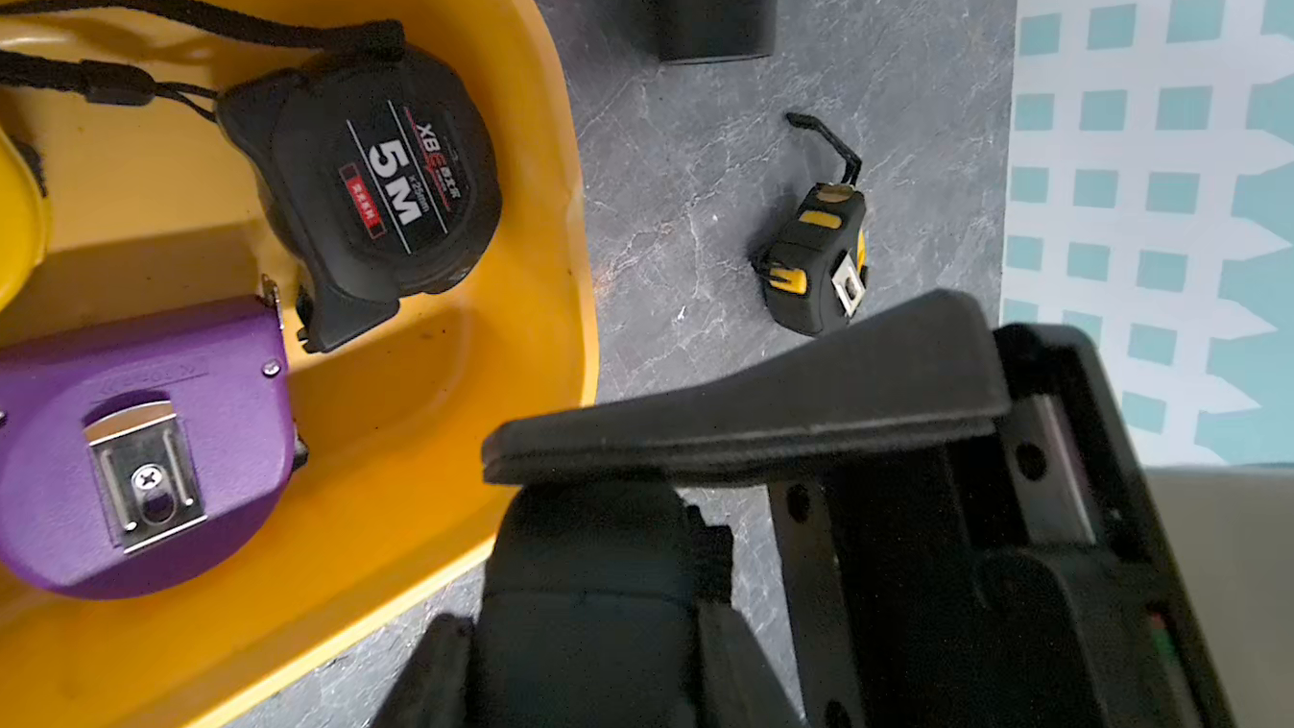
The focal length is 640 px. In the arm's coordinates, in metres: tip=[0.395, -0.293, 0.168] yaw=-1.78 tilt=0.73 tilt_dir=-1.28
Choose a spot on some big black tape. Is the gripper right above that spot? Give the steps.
Big black tape: at (376, 181)
Going straight down, the gripper lands at: (294, 403)
Offset right in the picture ≈ 0.013 m
Offset up in the picture ≈ 0.067 m
Picture right, in the arm's axes = (cos(yaw), sin(yaw)) = (cos(-1.78), sin(-1.78)) = (-0.208, -0.978)
Picture up, in the arm's axes = (-sin(yaw), cos(yaw)) = (0.978, -0.208)
Move = offset right × picture right + offset up × picture up = 0.013 × (-0.208, -0.978) + 0.067 × (0.978, -0.208) = (0.063, -0.027) m
Goal = tip + move = (0.395, -0.293) + (0.063, -0.027) = (0.458, -0.320) m
Length of the move = √(0.063² + (-0.027)²) = 0.069 m
Lined up (within 0.02 m)? 0.069 ≥ 0.02, so no
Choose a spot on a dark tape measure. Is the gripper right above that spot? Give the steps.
Dark tape measure: at (579, 690)
Going straight down, the gripper lands at: (294, 403)
Offset right in the picture ≈ -0.013 m (measured in the arm's xy plane; from this camera angle, the point appears right of the landing spot)
Offset up in the picture ≈ 0.012 m (measured in the arm's xy plane; from this camera angle, the point appears below the landing spot)
Picture right, in the arm's axes = (cos(yaw), sin(yaw)) = (cos(-1.78), sin(-1.78)) = (-0.208, -0.978)
Picture up, in the arm's axes = (-sin(yaw), cos(yaw)) = (0.978, -0.208)
Move = offset right × picture right + offset up × picture up = -0.013 × (-0.208, -0.978) + 0.012 × (0.978, -0.208) = (0.014, 0.010) m
Goal = tip + move = (0.395, -0.293) + (0.014, 0.010) = (0.409, -0.283) m
Length of the move = √(0.014² + 0.010²) = 0.017 m
Lined up (within 0.02 m)? 0.017 < 0.02, so yes
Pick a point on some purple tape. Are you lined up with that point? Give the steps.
Purple tape: at (126, 447)
Going straight down, the gripper lands at: (294, 403)
Offset right in the picture ≈ -0.047 m
Offset up in the picture ≈ 0.006 m (measured in the arm's xy plane; from this camera angle, the point appears below the landing spot)
Picture right, in the arm's axes = (cos(yaw), sin(yaw)) = (cos(-1.78), sin(-1.78)) = (-0.208, -0.978)
Picture up, in the arm's axes = (-sin(yaw), cos(yaw)) = (0.978, -0.208)
Move = offset right × picture right + offset up × picture up = -0.047 × (-0.208, -0.978) + 0.006 × (0.978, -0.208) = (0.016, 0.045) m
Goal = tip + move = (0.395, -0.293) + (0.016, 0.045) = (0.411, -0.248) m
Length of the move = √(0.016² + 0.045²) = 0.048 m
Lined up (within 0.02 m)? 0.048 ≥ 0.02, so no
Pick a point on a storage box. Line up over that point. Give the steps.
Storage box: at (547, 149)
Going straight down, the gripper lands at: (294, 403)
Offset right in the picture ≈ 0.058 m
Offset up in the picture ≈ 0.076 m
Picture right, in the arm's axes = (cos(yaw), sin(yaw)) = (cos(-1.78), sin(-1.78)) = (-0.208, -0.978)
Picture up, in the arm's axes = (-sin(yaw), cos(yaw)) = (0.978, -0.208)
Move = offset right × picture right + offset up × picture up = 0.058 × (-0.208, -0.978) + 0.076 × (0.978, -0.208) = (0.062, -0.073) m
Goal = tip + move = (0.395, -0.293) + (0.062, -0.073) = (0.457, -0.366) m
Length of the move = √(0.062² + (-0.073)²) = 0.096 m
Lined up to begin with (within 0.02 m)? 0.096 ≥ 0.02, so no
